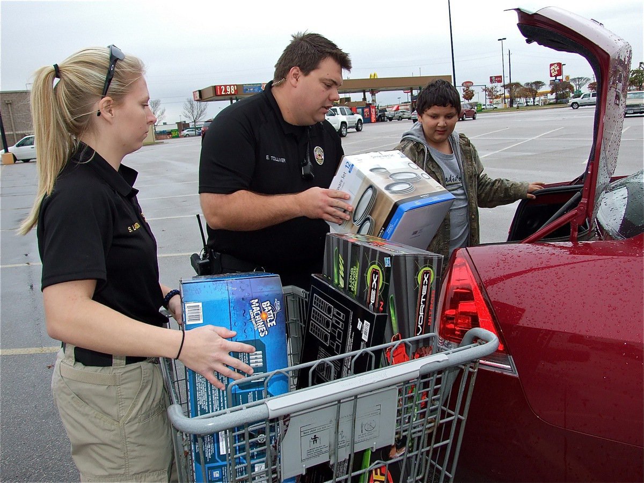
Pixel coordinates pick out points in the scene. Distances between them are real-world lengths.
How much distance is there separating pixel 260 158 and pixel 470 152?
4.83 feet

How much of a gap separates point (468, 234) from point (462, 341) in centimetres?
173

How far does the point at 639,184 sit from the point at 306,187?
52.7 inches

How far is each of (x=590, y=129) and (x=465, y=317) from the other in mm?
22365

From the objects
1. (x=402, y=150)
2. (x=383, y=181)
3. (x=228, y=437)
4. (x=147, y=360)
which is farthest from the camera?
(x=402, y=150)

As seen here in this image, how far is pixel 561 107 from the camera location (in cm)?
5350

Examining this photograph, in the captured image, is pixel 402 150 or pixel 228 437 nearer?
pixel 228 437

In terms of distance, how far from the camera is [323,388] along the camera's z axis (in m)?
1.14

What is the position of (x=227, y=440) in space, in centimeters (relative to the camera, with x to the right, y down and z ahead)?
(-22, 47, 119)

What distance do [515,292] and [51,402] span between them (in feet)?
10.1

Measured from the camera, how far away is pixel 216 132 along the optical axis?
2.14 m

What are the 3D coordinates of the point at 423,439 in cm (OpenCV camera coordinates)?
(28, 54, 139)

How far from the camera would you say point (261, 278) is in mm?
1704

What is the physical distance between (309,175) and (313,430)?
53.8 inches

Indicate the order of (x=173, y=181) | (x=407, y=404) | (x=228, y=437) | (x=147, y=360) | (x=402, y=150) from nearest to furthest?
(x=228, y=437)
(x=407, y=404)
(x=147, y=360)
(x=402, y=150)
(x=173, y=181)

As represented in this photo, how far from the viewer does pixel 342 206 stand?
6.43 feet

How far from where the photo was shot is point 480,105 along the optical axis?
67.8 metres

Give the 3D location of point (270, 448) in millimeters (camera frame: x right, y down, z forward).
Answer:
(-120, 479, 1169)

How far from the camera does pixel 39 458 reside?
2.75m

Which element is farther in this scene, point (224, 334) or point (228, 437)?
point (224, 334)

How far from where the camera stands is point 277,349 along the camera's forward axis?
5.25 ft

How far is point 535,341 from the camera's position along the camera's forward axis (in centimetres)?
140

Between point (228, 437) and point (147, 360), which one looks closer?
point (228, 437)
